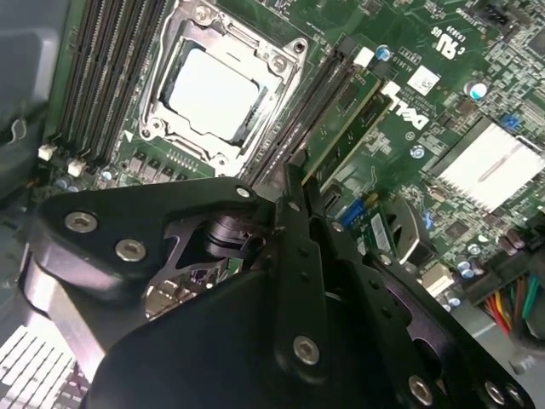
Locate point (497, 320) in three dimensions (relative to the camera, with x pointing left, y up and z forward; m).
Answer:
(-0.147, -0.077, 0.217)

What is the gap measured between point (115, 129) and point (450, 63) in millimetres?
200

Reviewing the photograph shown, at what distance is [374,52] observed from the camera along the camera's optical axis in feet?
0.582

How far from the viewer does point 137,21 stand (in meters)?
0.181

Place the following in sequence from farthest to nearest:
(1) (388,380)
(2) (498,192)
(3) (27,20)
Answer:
(2) (498,192) → (3) (27,20) → (1) (388,380)

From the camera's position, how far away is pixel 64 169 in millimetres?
239

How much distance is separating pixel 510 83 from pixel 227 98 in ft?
0.504

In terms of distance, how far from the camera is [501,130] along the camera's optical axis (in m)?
0.183

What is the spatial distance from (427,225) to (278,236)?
0.145m

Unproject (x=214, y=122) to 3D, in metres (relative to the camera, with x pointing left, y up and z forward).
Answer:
(0.034, 0.047, 0.201)

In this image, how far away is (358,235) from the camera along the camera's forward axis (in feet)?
0.667

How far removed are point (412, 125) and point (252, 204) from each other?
0.127 m

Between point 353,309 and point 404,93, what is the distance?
0.142 meters

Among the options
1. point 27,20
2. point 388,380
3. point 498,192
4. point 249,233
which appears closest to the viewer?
point 388,380

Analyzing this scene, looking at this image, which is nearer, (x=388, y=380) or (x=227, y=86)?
(x=388, y=380)

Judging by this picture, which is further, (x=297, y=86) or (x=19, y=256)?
(x=19, y=256)

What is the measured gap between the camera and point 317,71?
7.30 inches

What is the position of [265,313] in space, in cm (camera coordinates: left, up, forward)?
(0.1, -2.5, 7.5)

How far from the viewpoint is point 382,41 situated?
17.5 centimetres

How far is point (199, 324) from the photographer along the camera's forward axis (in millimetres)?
68

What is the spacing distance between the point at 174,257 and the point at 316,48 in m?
0.138

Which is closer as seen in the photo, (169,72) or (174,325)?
(174,325)

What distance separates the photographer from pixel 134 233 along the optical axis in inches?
3.06
